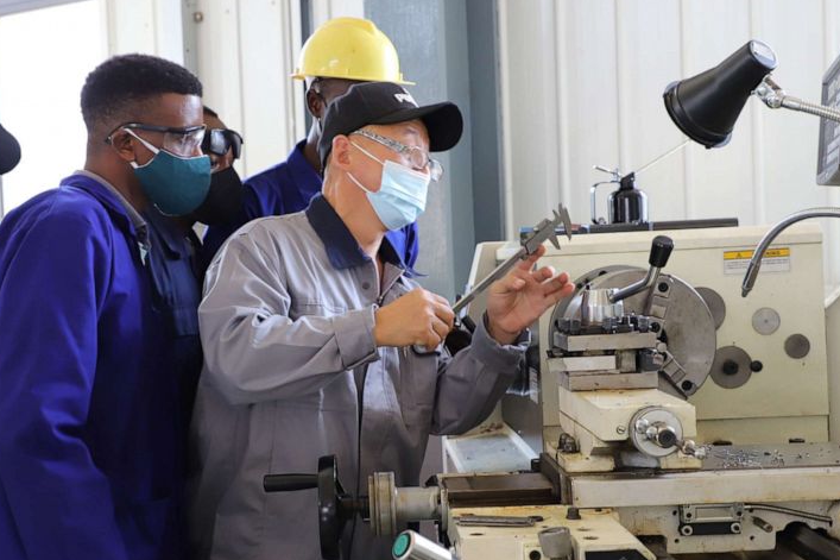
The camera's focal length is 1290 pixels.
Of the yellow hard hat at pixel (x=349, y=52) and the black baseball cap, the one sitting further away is the yellow hard hat.
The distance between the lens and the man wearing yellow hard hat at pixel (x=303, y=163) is 2.59 m.
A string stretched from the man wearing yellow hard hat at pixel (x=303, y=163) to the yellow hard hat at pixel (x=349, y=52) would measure 0.34 m.
